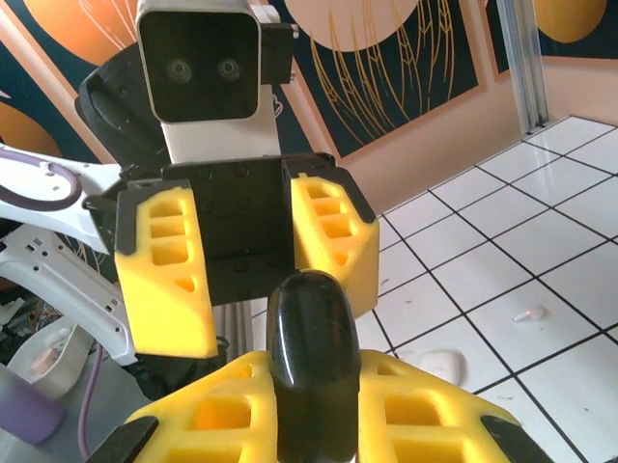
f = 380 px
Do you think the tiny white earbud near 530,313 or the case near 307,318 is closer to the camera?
case
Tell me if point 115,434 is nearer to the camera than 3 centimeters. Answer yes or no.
No.
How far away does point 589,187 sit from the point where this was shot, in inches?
21.7
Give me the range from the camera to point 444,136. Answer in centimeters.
78.3
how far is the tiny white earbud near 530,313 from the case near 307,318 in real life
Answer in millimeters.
447
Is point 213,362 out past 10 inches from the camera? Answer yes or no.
Yes.
